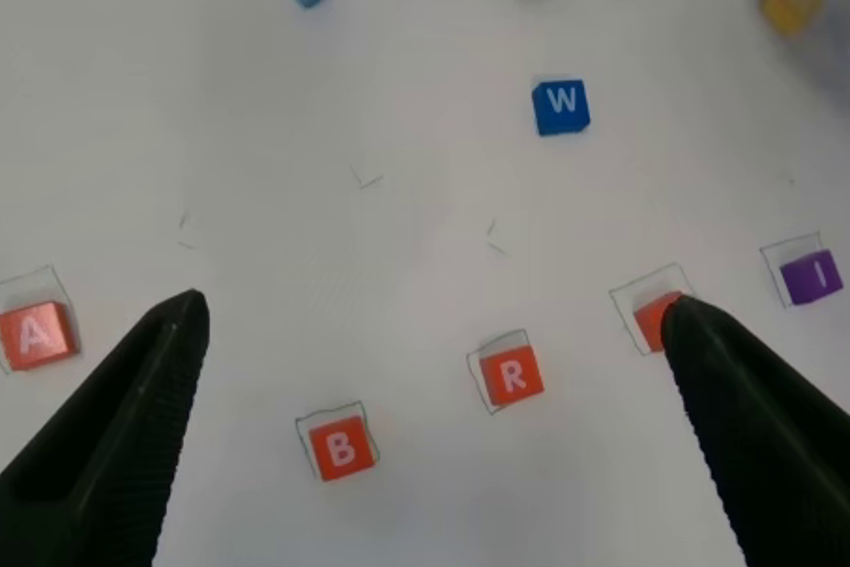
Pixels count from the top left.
estimated depth of the block seen at column 34, row 326	12.1 inches.
the block seen at column 34, row 326_width	1.3 inches.
